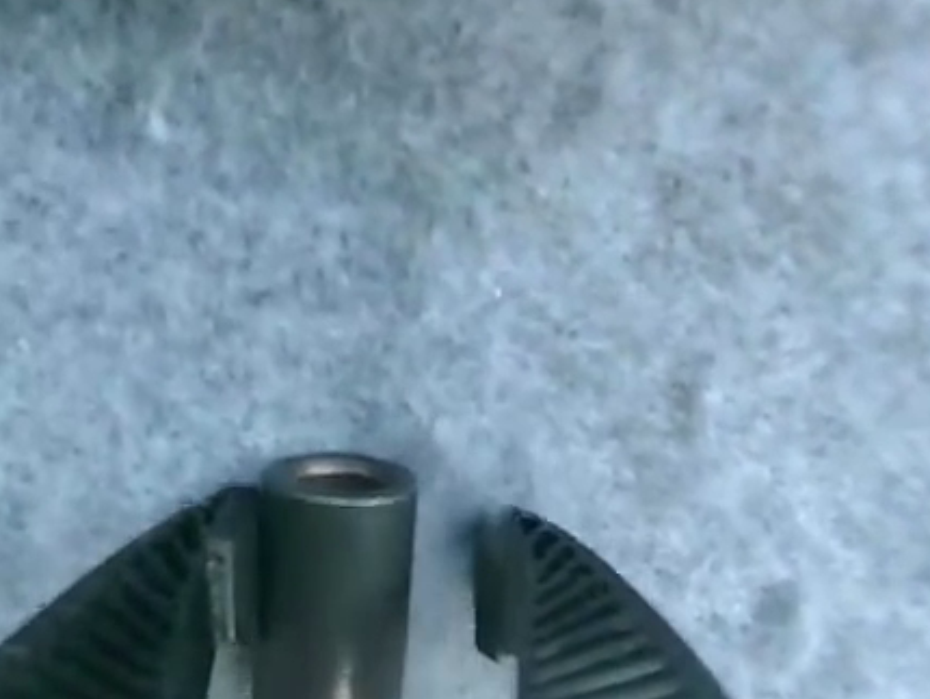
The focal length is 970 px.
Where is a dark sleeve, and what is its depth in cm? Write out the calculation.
Location: (331, 615)
Edges: (257, 612), (407, 627)
Size in pixels = sqrt((407 - 257)^2 + (627 - 612)^2) = 151 px
Actual size: about 1.7 cm
Distance = focal length * actual size / size in pixels = 970 * 1.7 / 151 = 10.9 cm
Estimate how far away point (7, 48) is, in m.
0.109
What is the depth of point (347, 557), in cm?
10.5
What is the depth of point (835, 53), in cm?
10.8
